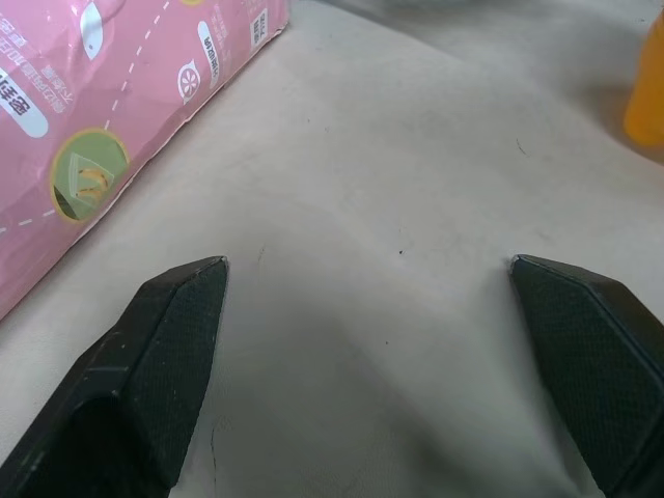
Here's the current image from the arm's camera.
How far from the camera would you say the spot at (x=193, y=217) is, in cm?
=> approx. 11.7 cm
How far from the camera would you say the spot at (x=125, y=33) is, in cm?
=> approx. 10.1 cm
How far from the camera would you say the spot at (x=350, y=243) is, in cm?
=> approx. 10.9 cm
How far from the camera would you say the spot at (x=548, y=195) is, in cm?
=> approx. 11.3 cm
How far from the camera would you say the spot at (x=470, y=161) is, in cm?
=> approx. 12.1 cm
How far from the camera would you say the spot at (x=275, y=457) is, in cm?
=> approx. 8.4 cm
